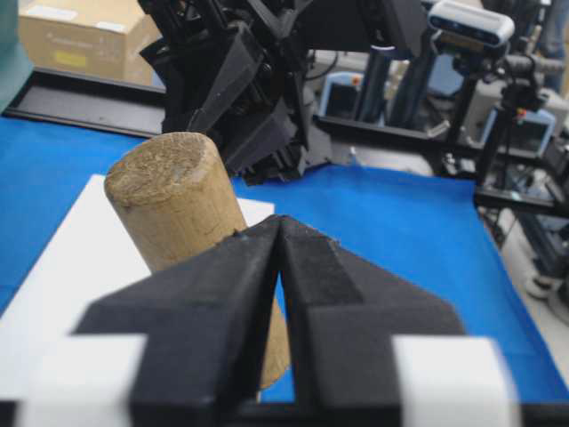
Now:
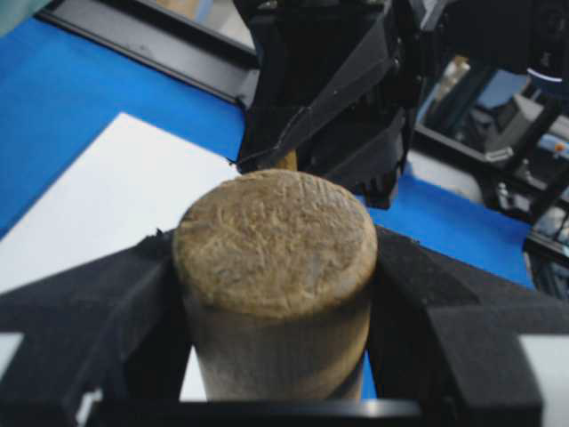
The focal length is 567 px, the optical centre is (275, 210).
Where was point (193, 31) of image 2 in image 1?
[142, 93]
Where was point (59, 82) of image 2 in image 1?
[35, 163]
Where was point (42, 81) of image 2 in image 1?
[21, 166]
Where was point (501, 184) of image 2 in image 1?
[448, 154]
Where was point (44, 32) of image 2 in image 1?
[13, 126]
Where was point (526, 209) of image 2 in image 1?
[472, 169]
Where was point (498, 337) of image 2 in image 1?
on the gripper
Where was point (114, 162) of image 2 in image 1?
[96, 215]
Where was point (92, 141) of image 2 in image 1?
[74, 204]
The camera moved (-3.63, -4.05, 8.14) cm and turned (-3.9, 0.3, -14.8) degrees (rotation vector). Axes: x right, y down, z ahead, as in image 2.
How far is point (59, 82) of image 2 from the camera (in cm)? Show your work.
Same point in image 1: (35, 163)
Lens distortion: small
Without the rotation = (35, 163) rotated by (3.9, -0.3, 14.8) degrees = (54, 63)
Disparity in y = 63 − 82 = -19 px
Pixels from centre = 63 − 210 = -147 px
Depth = (focal length × move down − pixels from centre × move ahead) ÷ disparity = (567 × (-4.05) − (-147) × 8.14) ÷ (-19) = (-2296.35 − (-1196.58)) ÷ (-19) = -1099.77 ÷ (-19) = 57.9 cm
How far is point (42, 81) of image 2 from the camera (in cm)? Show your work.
Same point in image 1: (21, 166)
Lens distortion: small
Without the rotation = (21, 166) rotated by (3.9, -0.3, 14.8) degrees = (39, 62)
Disparity in y = 62 − 81 = -19 px
Pixels from centre = 62 − 210 = -148 px
Depth = (focal length × move down − pixels from centre × move ahead) ÷ disparity = (567 × (-4.05) − (-148) × 8.14) ÷ (-19) = (-2296.35 − (-1204.72)) ÷ (-19) = -1091.63 ÷ (-19) = 57.5 cm
